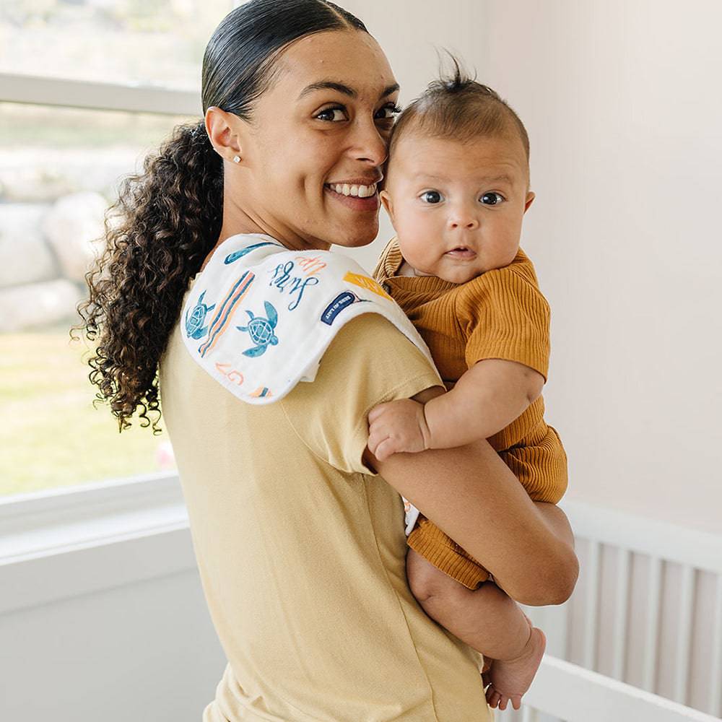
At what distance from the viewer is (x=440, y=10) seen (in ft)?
7.95

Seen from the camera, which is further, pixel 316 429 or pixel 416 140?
pixel 416 140

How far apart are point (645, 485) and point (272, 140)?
1588mm

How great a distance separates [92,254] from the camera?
2.08 m

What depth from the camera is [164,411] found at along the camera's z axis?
1.08m

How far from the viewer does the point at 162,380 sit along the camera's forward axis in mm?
1076

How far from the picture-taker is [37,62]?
6.37 feet

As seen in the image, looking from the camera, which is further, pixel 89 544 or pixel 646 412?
pixel 646 412

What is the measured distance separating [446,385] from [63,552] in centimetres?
110

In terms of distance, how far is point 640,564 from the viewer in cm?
231

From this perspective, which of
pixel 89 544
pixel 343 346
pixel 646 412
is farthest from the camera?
pixel 646 412

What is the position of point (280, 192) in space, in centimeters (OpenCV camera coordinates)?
(-9, -20, 105)

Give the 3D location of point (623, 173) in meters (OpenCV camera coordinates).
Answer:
(0.66, -0.47, 2.27)

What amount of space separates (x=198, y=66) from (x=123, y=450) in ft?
3.09

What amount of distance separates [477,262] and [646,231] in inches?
53.5

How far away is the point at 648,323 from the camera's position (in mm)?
2225

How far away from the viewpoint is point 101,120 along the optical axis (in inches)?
80.4

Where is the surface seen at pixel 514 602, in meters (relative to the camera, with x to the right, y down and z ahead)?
(0.18, 0.28, 1.04)

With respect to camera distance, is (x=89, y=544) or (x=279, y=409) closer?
(x=279, y=409)

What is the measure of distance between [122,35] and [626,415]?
152 centimetres

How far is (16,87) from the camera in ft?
6.10

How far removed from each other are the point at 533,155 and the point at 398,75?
442 mm

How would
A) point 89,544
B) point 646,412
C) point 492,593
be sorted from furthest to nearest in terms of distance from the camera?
point 646,412, point 89,544, point 492,593
